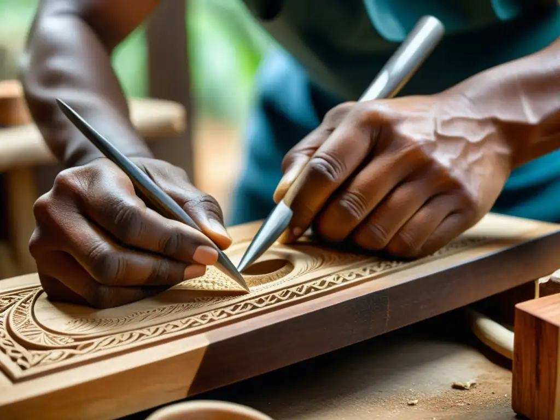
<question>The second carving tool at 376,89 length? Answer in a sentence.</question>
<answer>It's 18.0cm long.</answer>
